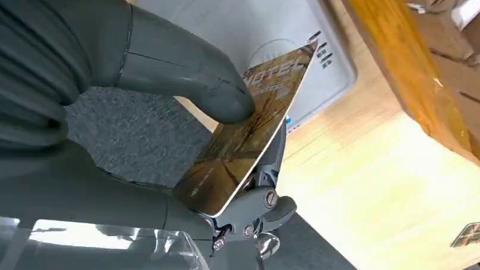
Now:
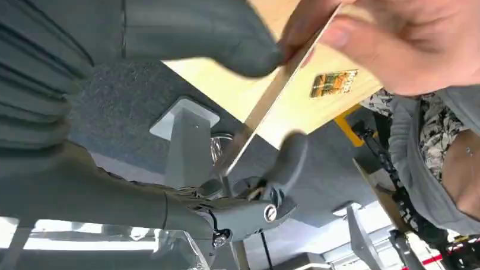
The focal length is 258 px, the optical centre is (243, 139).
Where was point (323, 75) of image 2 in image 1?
[476, 225]
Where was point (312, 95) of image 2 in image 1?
[455, 244]
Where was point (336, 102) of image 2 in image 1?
[479, 250]
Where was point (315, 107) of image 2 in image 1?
[452, 256]
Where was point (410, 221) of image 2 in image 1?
out of view
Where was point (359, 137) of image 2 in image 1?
hidden
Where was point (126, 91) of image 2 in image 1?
[172, 181]
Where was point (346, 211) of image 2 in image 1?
out of view
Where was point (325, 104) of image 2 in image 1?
[465, 252]
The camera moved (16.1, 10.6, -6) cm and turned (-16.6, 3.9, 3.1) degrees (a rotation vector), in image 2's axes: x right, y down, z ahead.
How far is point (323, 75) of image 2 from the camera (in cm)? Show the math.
Same point in image 1: (476, 225)
Lens distortion: small
Corrected for the turn = (476, 225) rotated by (16.6, -3.9, -3.1) degrees = (439, 134)
Parallax in x = 439 - 323 = 116 px
Pixels from centre = 439 - 243 = 196 px
Depth = (focal length · move right - pixels from centre · move ahead) / parallax = (258 · 16.1 - 196 · (-6)) / 116 = (4153.8 - (-1176)) / 116 = 5329.8 / 116 = 45.9 cm
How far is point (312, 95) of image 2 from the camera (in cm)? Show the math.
Same point in image 1: (455, 244)
Lens distortion: small
Corrected for the turn = (455, 244) rotated by (16.6, -3.9, -3.1) degrees = (418, 151)
Parallax in x = 418 - 312 = 106 px
Pixels from centre = 418 - 243 = 175 px
Depth = (focal length · move right - pixels from centre · move ahead) / parallax = (258 · 16.1 - 175 · (-6)) / 106 = (4153.8 - (-1050)) / 106 = 5203.8 / 106 = 49.1 cm
